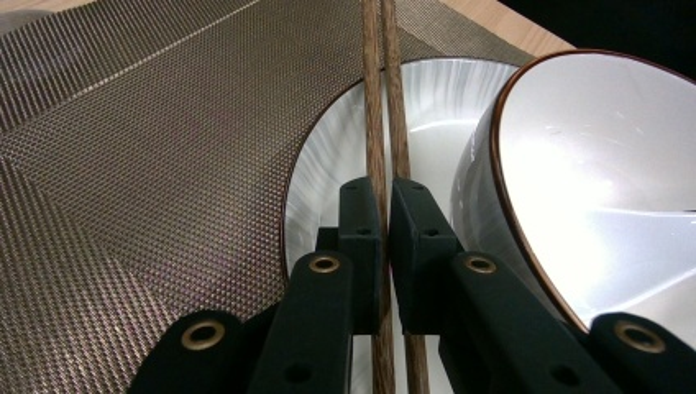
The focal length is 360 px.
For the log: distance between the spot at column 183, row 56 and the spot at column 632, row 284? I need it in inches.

8.5 inches

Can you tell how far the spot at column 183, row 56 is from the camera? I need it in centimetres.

18.3 centimetres

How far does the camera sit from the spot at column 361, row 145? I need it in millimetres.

157 millimetres

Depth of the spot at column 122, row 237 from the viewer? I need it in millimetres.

135 millimetres

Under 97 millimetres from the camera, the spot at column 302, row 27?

no

